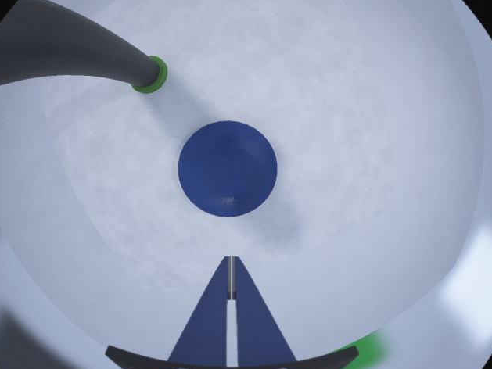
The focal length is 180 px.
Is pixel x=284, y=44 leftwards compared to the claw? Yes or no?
no

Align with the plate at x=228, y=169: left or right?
left

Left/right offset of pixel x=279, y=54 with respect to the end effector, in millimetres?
right 104 millimetres

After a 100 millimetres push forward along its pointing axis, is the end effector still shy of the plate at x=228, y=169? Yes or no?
yes

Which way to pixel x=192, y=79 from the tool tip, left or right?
left

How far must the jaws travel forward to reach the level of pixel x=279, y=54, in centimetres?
29.6 centimetres

